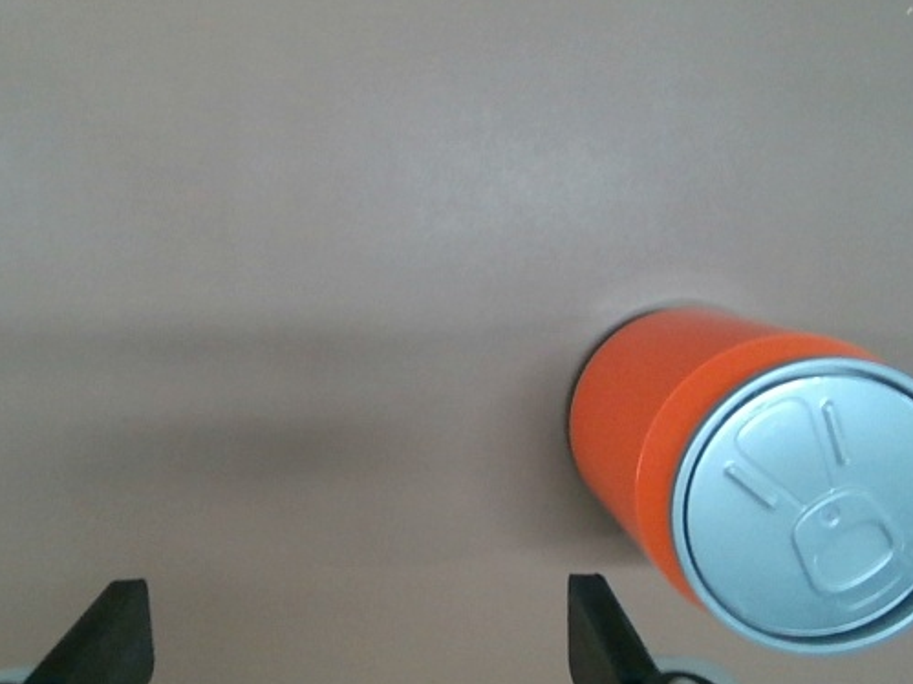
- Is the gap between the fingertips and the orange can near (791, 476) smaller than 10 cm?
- No
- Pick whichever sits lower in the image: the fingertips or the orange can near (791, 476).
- The fingertips
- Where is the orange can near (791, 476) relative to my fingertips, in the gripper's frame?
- Right by 21.8 cm / down by 4.4 cm / forward by 20.6 cm
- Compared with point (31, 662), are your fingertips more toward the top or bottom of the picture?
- Top
